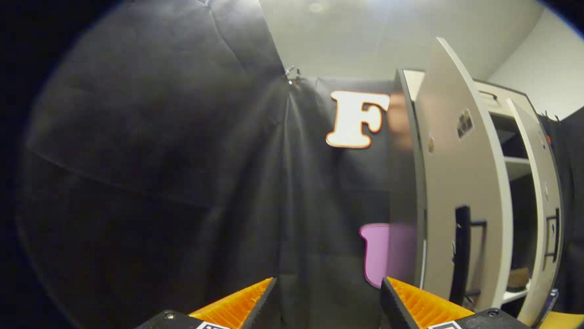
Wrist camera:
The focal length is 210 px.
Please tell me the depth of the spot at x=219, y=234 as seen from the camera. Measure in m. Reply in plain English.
The spot at x=219, y=234 appears at a camera distance of 0.418 meters.

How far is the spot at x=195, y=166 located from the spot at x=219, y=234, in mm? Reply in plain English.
Straight-line distance, the spot at x=195, y=166 to the spot at x=219, y=234: 181 millimeters.

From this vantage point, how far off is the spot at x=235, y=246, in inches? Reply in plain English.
Looking through the camera, the spot at x=235, y=246 is about 19.3 inches away.

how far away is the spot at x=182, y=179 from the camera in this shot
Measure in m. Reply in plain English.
The spot at x=182, y=179 appears at a camera distance of 0.318 meters.

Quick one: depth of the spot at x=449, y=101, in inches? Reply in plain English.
The spot at x=449, y=101 is at a depth of 9.7 inches.

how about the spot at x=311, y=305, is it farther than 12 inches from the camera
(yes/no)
yes

